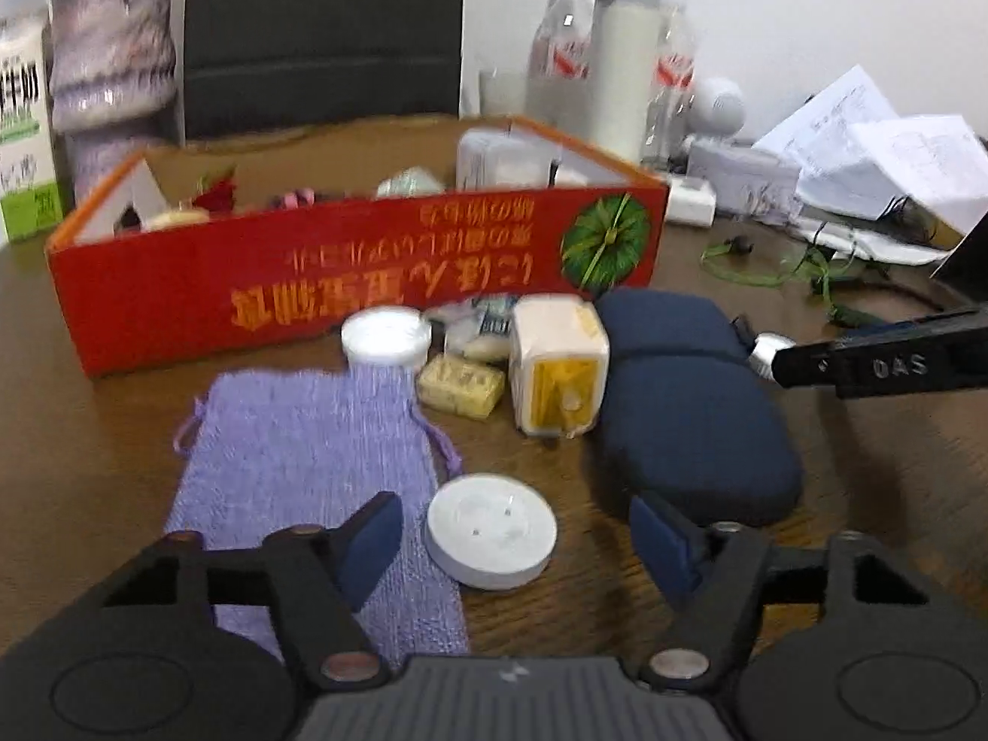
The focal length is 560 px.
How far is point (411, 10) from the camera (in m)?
0.42
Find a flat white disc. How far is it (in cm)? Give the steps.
Position in the image: (490, 541)
Endpoints: (426, 518), (554, 546)
Size in pixels = √((554 - 426)² + (546 - 518)²) = 131 px
Actual size ≈ 4.0 cm
Distance from the camera = focal length · actual size / size in pixels = 560 · 4.0 / 131 = 17.1 cm
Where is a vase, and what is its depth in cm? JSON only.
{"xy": [113, 63], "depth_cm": 33.6}
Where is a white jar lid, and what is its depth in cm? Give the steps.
Position in the image: (384, 333)
Endpoints: (341, 333), (431, 341)
Size in pixels = √((431 - 341)² + (341 - 333)²) = 90 px
Actual size ≈ 4.1 cm
Distance from the camera = focal length · actual size / size in pixels = 560 · 4.1 / 90 = 25.5 cm
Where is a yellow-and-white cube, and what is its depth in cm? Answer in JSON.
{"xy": [559, 372], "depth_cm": 20.5}
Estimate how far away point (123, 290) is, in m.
0.20
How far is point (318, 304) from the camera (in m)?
0.25
